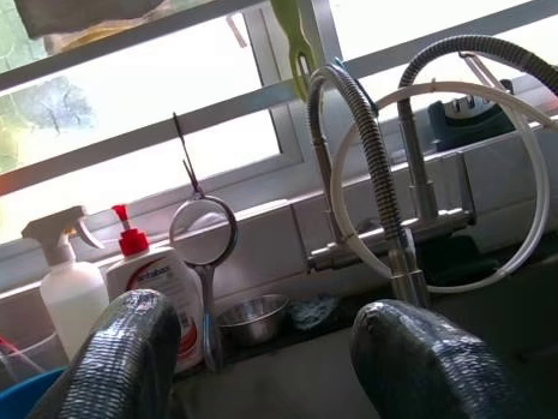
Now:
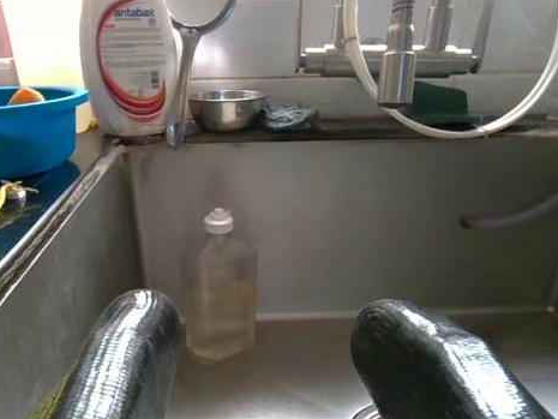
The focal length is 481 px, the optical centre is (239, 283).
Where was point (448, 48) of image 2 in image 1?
[440, 213]
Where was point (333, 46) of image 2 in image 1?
[334, 243]
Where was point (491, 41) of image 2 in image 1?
[477, 192]
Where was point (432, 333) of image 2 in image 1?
on the gripper
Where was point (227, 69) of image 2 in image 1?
[244, 280]
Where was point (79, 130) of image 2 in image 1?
hidden
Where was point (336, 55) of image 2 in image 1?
[340, 250]
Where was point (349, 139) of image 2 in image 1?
hidden
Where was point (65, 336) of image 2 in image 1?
out of view
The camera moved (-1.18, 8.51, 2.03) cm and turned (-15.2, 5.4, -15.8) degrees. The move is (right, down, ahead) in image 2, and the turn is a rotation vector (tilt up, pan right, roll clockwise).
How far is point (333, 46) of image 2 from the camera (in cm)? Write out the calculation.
Same point in image 1: (334, 243)
Lens distortion: small
Without the rotation = (334, 243) rotated by (15.2, -5.4, 15.8) degrees = (317, 135)
Shift in y = 135 - 46 = 89 px
Pixels from centre = 135 - 283 = -148 px
Depth = (focal length · move down - pixels from centre · move ahead) / shift = (481 · 8.51 - (-148) · 2.03) / 89 = (4093.31 - (-300.44)) / 89 = 4393.75 / 89 = 49.4 cm
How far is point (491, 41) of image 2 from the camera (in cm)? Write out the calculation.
Same point in image 1: (477, 192)
Lens distortion: small
Without the rotation = (477, 192) rotated by (15.2, -5.4, 15.8) degrees = (471, 126)
Shift in y = 126 - 41 = 85 px
Pixels from centre = 126 - 283 = -157 px
Depth = (focal length · move down - pixels from centre · move ahead) / shift = (481 · 8.51 - (-157) · 2.03) / 85 = (4093.31 - (-318.71)) / 85 = 4412.02 / 85 = 51.9 cm
